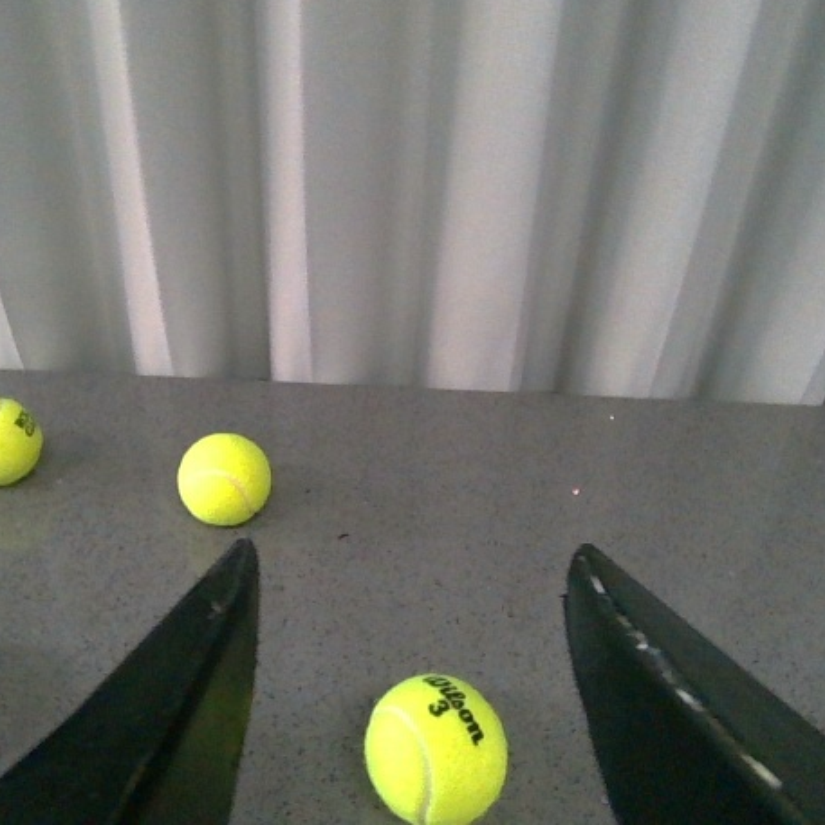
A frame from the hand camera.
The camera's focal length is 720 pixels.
How far is the tennis ball located at (435, 739) from the end of the gripper fingers? Tell me briefly. Answer: It measures 257 mm.
